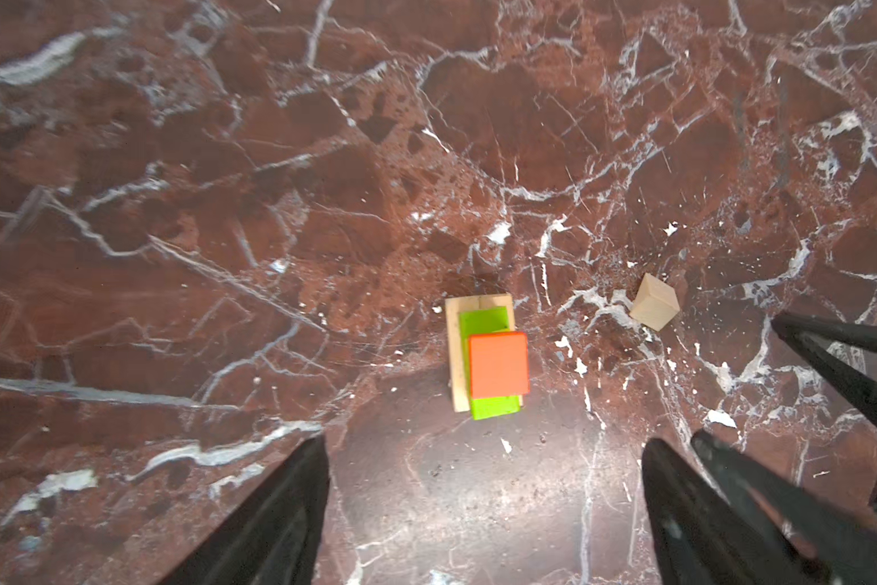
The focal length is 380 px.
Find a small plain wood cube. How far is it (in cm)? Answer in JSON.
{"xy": [654, 309], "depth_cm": 32.0}
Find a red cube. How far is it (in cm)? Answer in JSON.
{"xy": [499, 364], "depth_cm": 20.2}
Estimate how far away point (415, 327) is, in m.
0.302
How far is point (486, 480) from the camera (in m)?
0.296
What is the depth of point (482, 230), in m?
0.320
